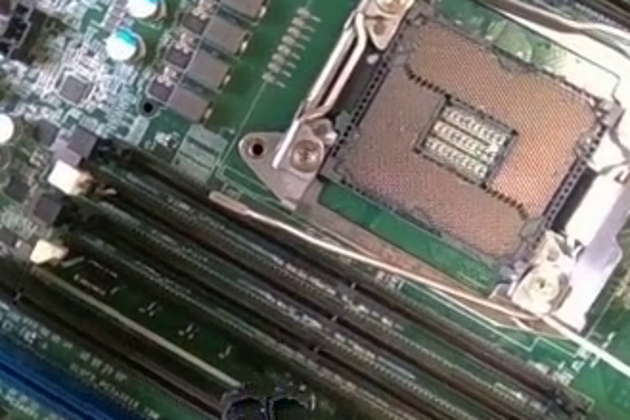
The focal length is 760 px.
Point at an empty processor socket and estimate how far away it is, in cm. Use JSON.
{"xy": [472, 150], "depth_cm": 19.7}
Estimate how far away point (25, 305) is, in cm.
21.0
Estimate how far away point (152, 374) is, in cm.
20.7
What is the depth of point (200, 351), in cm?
18.7
